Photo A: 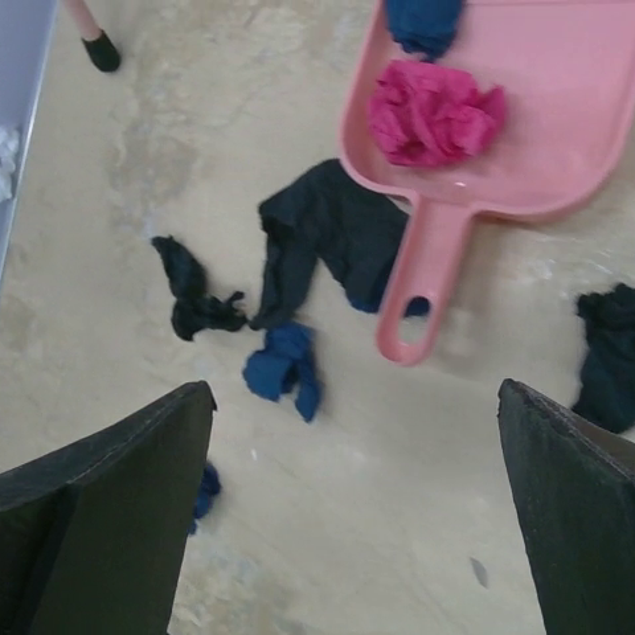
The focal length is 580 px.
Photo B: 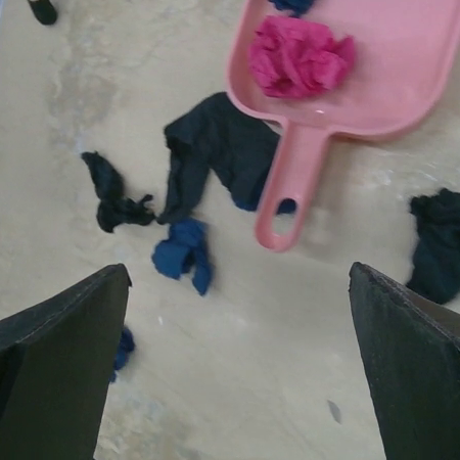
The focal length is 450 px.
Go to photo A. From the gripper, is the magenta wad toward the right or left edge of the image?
right
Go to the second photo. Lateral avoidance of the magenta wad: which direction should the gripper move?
left
